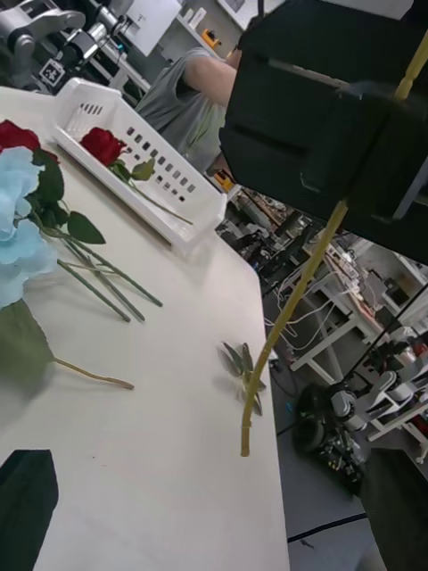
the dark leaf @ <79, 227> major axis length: 48 mm.
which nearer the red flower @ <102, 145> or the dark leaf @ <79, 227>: The dark leaf.
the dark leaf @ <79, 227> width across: 27 mm.
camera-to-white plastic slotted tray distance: 671 mm.
